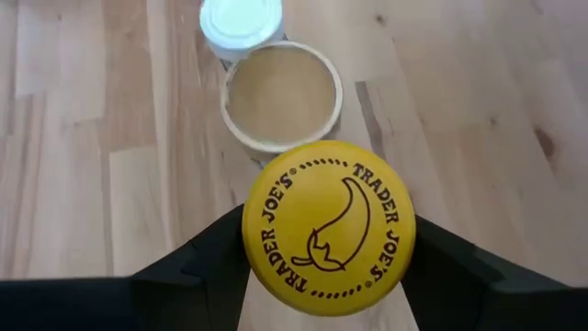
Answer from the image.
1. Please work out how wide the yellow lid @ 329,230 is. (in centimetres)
4.7 centimetres
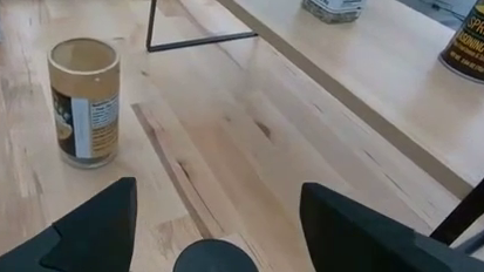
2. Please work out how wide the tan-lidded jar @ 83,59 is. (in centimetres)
5.4 centimetres
